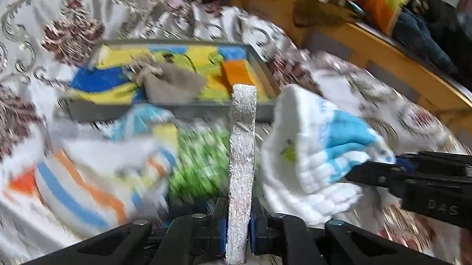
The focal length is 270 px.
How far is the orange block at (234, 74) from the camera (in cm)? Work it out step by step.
Actual span: about 4.9 cm
Edges: (222, 78), (247, 71)
Apparent span = sqrt((247 - 222)^2 + (78 - 71)^2) = 26 px
Distance = focal length * actual span / apparent span = 270 * 4.9 / 26 = 50.9 cm
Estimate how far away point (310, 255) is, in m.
0.072
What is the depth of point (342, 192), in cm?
17.9
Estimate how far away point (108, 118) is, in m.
0.364
